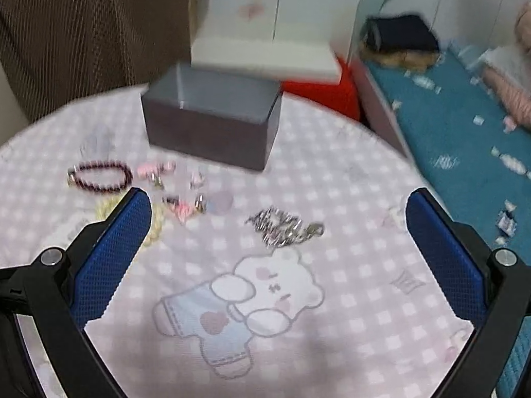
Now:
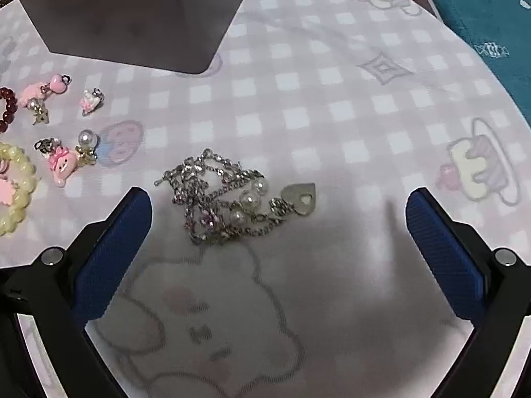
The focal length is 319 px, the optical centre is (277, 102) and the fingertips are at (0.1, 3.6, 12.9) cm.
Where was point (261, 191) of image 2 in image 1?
[298, 225]
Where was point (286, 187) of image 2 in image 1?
[309, 224]
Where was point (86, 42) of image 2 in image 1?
[184, 146]
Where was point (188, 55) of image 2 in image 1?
[256, 161]
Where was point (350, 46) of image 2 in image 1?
[336, 161]
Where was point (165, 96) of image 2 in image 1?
[242, 182]
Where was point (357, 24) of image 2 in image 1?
[341, 149]
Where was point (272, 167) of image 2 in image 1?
[302, 215]
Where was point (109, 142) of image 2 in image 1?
[213, 202]
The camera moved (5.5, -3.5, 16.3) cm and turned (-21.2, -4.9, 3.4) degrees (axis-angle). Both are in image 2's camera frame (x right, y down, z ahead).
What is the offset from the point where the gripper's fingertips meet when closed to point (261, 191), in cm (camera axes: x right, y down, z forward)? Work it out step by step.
Match in image 1: (298, 225)
Lens distortion: too large to triangulate
Estimated depth ≈ 13.7 cm
Right of the camera = (x − centre x) × depth ÷ focal length = (261 − 277) × 13.7 ÷ 319 = -0.7 cm
Down from the camera = (y − centre y) × depth ÷ focal length = (191 − 102) × 13.7 ÷ 319 = 3.8 cm
From the fingertips = (right, down, depth) − fingertips = (-0.7, 3.8, 13.7) − (0.1, 3.6, 12.9) = (-0.8, 0.2, 0.8) cm
Would closing now pinch that exact spot? maybe
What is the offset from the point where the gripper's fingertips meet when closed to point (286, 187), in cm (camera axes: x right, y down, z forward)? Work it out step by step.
Match in image 1: (309, 224)
Lens distortion: too large to triangulate
Estimated depth ≈ 13.8 cm
Right of the camera = (x − centre x) × depth ÷ focal length = (286 − 277) × 13.8 ÷ 319 = 0.4 cm
Down from the camera = (y − centre y) × depth ÷ focal length = (187 − 102) × 13.8 ÷ 319 = 3.7 cm
From the fingertips = (right, down, depth) − fingertips = (0.4, 3.7, 13.8) − (0.1, 3.6, 12.9) = (0.3, 0.1, 0.9) cm
Would closing now pinch that exact spot? maybe
